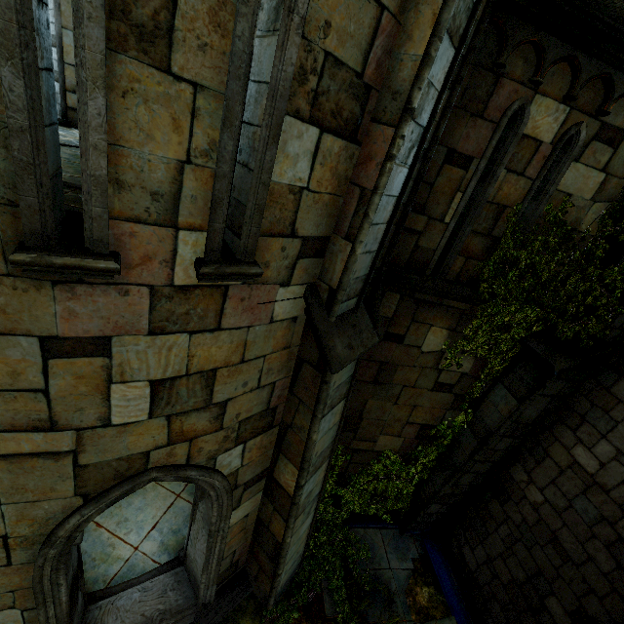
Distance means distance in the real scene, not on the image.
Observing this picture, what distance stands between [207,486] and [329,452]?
1.82 meters

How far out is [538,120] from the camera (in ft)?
13.6

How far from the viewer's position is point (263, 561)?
5285 millimetres

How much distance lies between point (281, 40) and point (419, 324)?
4551mm

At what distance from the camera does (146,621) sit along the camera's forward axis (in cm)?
486

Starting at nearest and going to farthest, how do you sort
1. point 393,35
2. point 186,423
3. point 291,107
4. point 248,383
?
point 291,107 → point 393,35 → point 186,423 → point 248,383

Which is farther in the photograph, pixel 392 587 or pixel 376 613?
pixel 392 587

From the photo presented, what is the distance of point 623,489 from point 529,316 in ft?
9.10

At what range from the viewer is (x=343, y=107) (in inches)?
96.4

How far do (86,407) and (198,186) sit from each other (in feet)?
6.46

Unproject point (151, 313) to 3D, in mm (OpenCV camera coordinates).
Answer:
(-1230, 11, 2393)

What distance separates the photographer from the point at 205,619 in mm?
5129

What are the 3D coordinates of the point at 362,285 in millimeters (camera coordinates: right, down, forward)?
(592, -316, 3678)

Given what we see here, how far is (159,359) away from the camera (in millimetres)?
2607

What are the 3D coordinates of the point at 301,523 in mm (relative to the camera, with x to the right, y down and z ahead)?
(-163, 3367, 4977)

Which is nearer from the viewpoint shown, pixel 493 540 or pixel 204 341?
pixel 204 341

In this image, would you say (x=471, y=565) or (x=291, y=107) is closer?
(x=291, y=107)

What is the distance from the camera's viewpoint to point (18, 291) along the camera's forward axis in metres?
1.97

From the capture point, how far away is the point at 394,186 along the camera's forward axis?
9.93 feet

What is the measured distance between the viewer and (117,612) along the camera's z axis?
15.9 feet

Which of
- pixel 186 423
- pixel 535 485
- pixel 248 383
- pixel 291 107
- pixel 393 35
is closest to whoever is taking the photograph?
pixel 291 107

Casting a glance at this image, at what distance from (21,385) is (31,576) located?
2451mm

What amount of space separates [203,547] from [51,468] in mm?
3008
